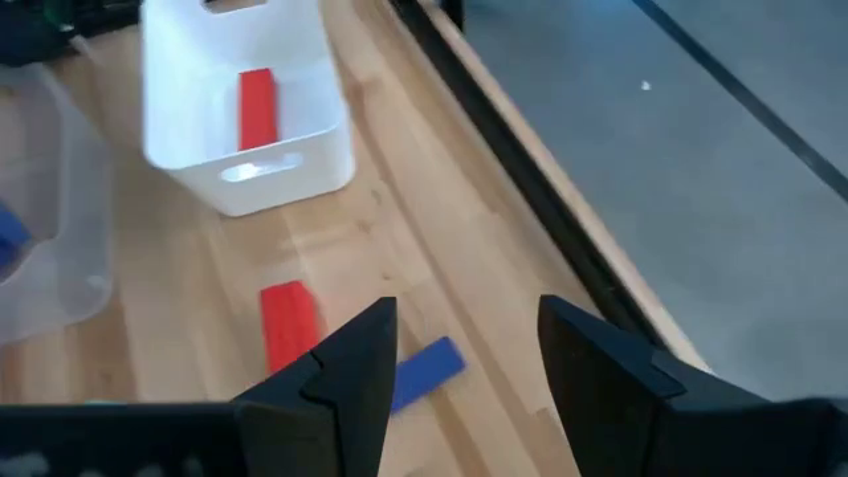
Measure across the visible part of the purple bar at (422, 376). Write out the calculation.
Actual span: about 2.6 cm
Edges: (410, 358), (432, 391)
Apparent span = sqrt((432 - 410)^2 + (391 - 358)^2) = 40 px
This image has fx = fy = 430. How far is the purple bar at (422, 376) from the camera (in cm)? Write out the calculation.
Depth = focal length * actual span / apparent span = 430 * 2.6 / 40 = 27.9 cm
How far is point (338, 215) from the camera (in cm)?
35.6
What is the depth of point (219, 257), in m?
0.339
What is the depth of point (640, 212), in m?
1.368
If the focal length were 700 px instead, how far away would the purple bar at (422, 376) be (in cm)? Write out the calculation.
Depth = focal length * actual span / apparent span = 700 * 2.6 / 40 = 45.5 cm
